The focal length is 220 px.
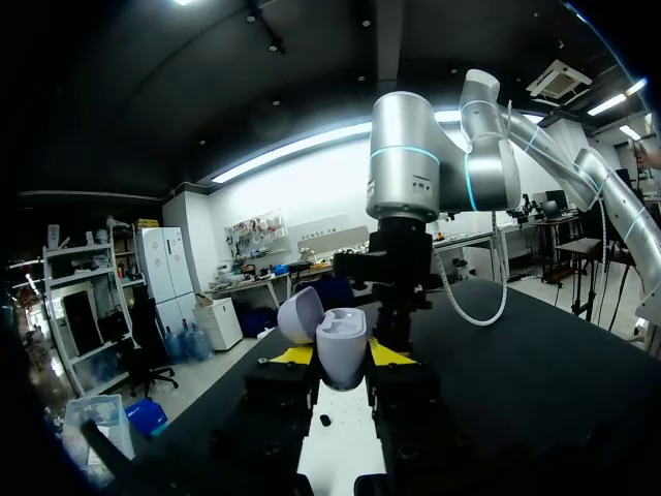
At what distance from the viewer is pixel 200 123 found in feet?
7.451

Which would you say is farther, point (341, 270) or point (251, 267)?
point (251, 267)

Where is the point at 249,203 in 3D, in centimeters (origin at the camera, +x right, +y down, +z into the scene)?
(-160.6, -95.1, 331.0)

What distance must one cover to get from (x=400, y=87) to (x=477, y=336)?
3.400 m

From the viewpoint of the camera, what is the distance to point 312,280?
2832mm

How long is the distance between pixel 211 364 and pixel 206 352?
228mm

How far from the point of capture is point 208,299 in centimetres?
228.9

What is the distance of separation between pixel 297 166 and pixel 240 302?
7.710ft

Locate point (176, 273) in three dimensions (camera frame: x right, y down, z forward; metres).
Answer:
(-2.573, 0.202, 2.576)

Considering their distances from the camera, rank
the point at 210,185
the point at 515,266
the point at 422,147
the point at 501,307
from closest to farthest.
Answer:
1. the point at 422,147
2. the point at 501,307
3. the point at 515,266
4. the point at 210,185

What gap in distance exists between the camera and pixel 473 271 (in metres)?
2.963

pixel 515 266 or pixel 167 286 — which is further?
pixel 515 266

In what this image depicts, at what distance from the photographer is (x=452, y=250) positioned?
9.381ft

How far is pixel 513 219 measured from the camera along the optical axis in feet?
7.762

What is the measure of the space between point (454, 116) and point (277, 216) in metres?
3.104

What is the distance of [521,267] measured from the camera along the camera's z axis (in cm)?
259.3

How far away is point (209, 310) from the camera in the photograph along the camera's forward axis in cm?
220.6
